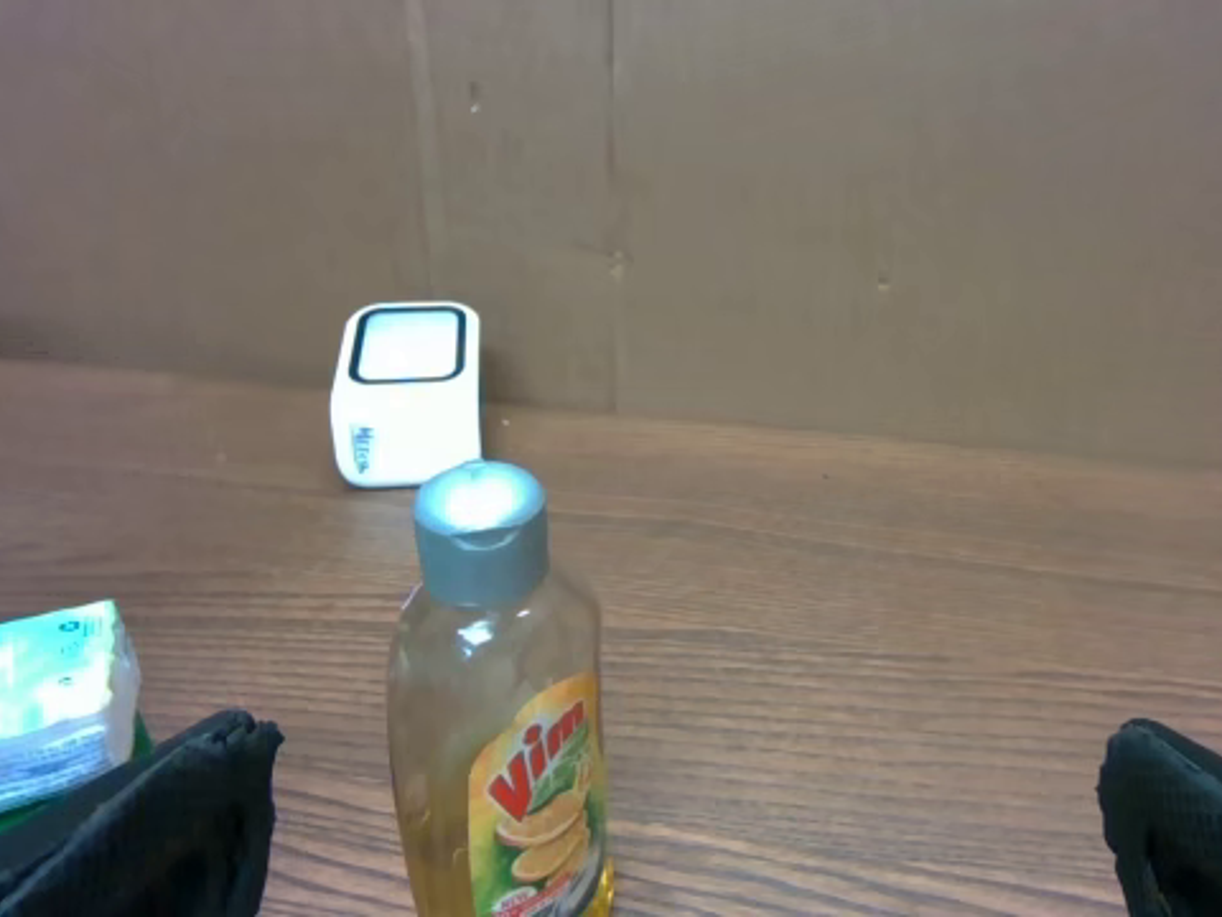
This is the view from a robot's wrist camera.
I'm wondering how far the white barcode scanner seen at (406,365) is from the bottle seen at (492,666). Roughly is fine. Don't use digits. Thirty-eight centimetres
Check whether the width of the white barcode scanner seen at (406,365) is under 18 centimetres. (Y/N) Y
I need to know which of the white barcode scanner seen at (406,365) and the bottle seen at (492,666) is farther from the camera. The white barcode scanner
